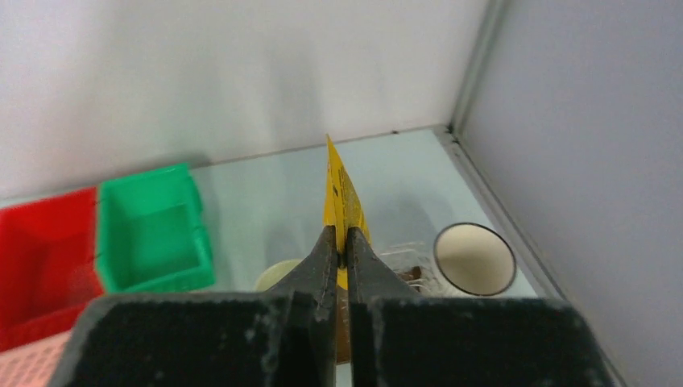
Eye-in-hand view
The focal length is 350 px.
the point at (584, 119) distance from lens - 445 millimetres
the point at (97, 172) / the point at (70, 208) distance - 127 millimetres
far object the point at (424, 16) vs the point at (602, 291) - the point at (424, 16)
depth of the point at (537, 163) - 534 millimetres
